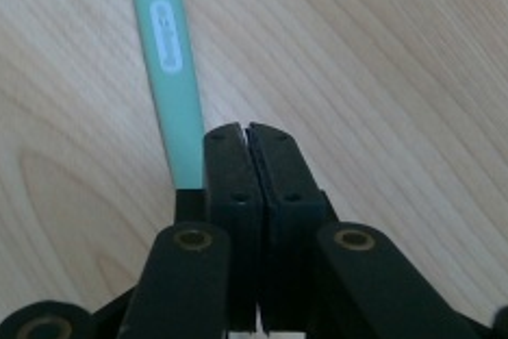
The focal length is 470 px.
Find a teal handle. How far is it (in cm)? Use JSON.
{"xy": [157, 5], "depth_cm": 14.9}
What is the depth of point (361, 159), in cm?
15.3
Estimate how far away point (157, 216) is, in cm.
14.2
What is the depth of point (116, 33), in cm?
15.0
